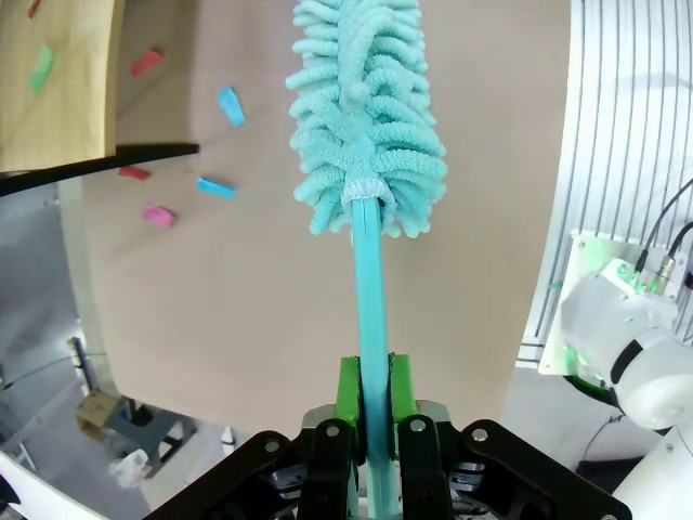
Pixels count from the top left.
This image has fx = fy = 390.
> How far is the surface at <218, 295> from the surface at <637, 433>?
Approx. 2.023 m
> Determine whether the surface at <678, 274> is positioned farther from the camera than the surface at <637, 433>.
No
> Which is the more distant of the surface at <182, 452> and the surface at <259, 298>?
The surface at <182, 452>
